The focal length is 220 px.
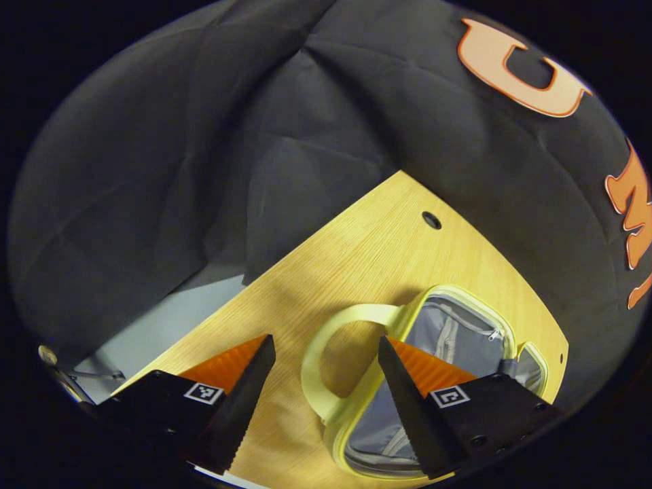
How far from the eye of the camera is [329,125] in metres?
0.530

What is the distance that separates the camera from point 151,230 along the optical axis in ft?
1.506

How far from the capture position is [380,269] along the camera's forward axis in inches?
12.09

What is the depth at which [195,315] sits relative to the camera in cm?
79.2

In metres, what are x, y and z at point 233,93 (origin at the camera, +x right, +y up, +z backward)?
(-0.228, 0.419, -0.370)

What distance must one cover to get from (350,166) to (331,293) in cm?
49.1

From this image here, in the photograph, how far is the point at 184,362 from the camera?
0.139 meters

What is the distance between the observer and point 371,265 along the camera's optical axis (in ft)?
1.002

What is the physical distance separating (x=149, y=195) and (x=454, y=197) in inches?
30.86

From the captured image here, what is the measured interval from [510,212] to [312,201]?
602mm

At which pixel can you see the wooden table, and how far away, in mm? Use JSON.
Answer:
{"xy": [358, 265], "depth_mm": 296}

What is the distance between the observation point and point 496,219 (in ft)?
1.455

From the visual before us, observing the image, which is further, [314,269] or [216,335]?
[314,269]

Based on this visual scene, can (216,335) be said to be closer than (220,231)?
Yes

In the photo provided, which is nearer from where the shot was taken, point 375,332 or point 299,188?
point 375,332

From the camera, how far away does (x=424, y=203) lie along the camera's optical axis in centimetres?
48.4

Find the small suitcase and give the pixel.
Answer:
(460, 333)

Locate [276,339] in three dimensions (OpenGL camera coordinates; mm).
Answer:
(-49, -107, -192)

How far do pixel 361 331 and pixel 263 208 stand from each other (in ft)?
2.054
